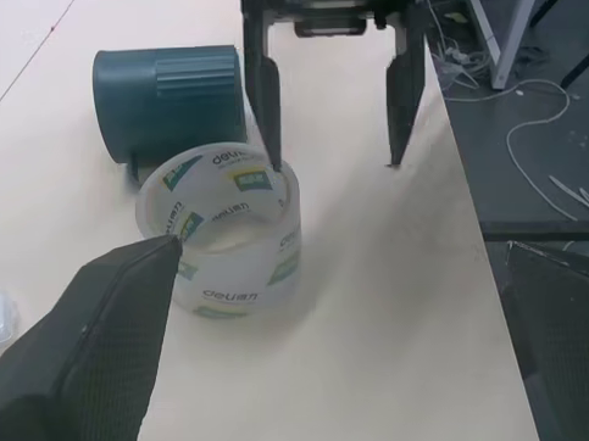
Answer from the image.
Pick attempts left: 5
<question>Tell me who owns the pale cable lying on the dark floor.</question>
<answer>I can't tell from the photo who owns the cable.</answer>
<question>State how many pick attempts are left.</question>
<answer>5 pick attempts</answer>
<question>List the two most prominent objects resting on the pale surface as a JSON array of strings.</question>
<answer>["teal cup-like container", "roll of tape"]</answer>
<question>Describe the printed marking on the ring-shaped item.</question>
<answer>It has repeated dark "deli" lettering along with green, blue and yellow patches.</answer>
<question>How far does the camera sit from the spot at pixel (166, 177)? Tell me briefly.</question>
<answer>About 26 cm from the camera.</answer>
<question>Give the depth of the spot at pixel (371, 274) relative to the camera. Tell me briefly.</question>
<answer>Approximately 29 cm.</answer>
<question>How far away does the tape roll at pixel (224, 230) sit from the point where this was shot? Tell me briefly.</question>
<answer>Approximately 29 cm.</answer>
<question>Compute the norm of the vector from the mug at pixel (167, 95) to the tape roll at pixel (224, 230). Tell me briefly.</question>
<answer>Close to 10 cm.</answer>
